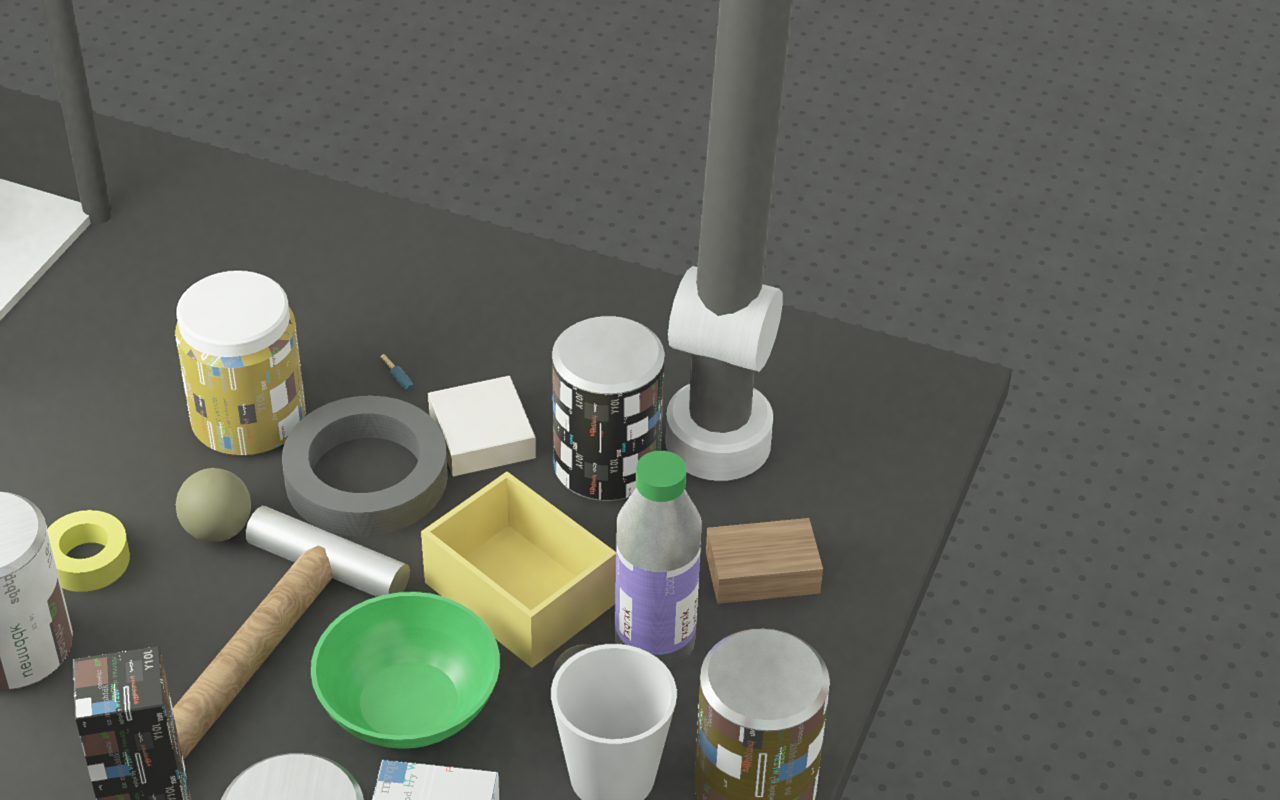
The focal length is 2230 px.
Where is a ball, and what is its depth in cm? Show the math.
Location: (213, 505)
Edge pixels: (176, 505), (250, 505)
Span in pixels = 250 - 176 = 74 px
Real span ≈ 4.8 cm
Depth = focal length · real span / span in pixels = 2230 · 4.8 / 74 = 144.6 cm
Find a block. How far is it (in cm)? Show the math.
Location: (763, 560)
Edge pixels: (760, 523), (768, 598)
Span in pixels = √((768 - 760)² + (598 - 523)²) = 75 px
Real span ≈ 5.0 cm
Depth = focal length · real span / span in pixels = 2230 · 5.0 / 75 = 148.7 cm
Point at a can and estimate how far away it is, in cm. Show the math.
Location: (760, 718)
Edge pixels: (698, 712), (824, 719)
Span in pixels = √((824 - 698)² + (719 - 712)²) = 126 px
Real span ≈ 7.2 cm
Depth = focal length · real span / span in pixels = 2230 · 7.2 / 126 = 127.4 cm
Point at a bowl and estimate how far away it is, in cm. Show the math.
Location: (405, 669)
Edge pixels: (326, 709), (488, 627)
Span in pixels = √((488 - 326)² + (709 - 627)²) = 182 px
Real span ≈ 11.2 cm
Depth = focal length · real span / span in pixels = 2230 · 11.2 / 182 = 137.2 cm
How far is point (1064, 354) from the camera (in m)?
2.578
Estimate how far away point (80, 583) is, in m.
1.446
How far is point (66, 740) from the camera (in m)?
1.366
